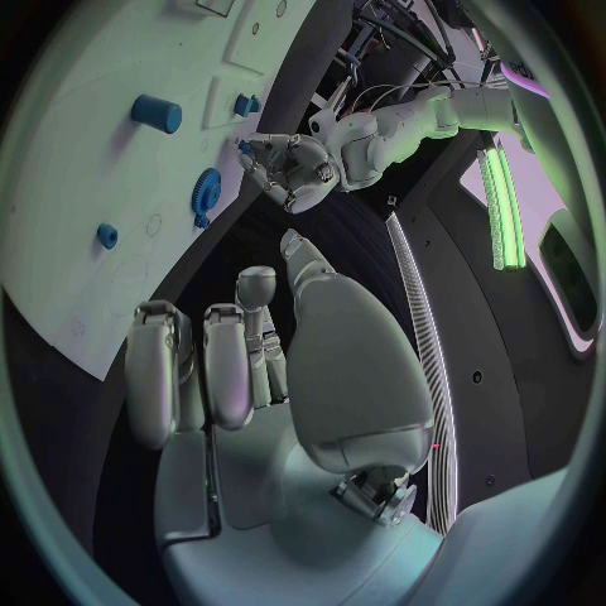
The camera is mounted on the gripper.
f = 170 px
Find the depth of the point at (176, 279).
A: 126 millimeters
B: 261 millimeters
Answer:
B
farther from camera: the point at (351, 201) or the point at (206, 208)?
A: the point at (351, 201)
B: the point at (206, 208)
Answer:
A
Next: the point at (366, 219) or the point at (201, 244), which is closer to the camera?
A: the point at (366, 219)
B: the point at (201, 244)
Answer:
B
Looking at this photo, is the point at (263, 123) or the point at (355, 245) farther from where the picture was taken?
A: the point at (263, 123)
B: the point at (355, 245)
Answer:
B
need distance the point at (263, 123) to the point at (351, 201)
A: 2023 millimeters
B: 980 millimeters
C: 8614 millimeters
D: 4174 millimeters
Answer:
A
